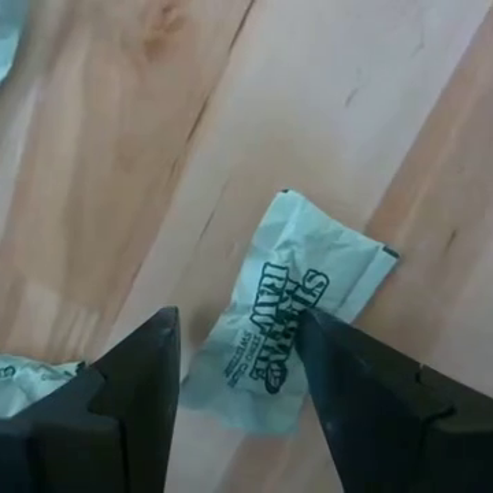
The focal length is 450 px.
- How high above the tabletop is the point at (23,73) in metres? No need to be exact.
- approx. 0.00 metres
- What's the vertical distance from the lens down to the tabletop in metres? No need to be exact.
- approx. 0.10 metres
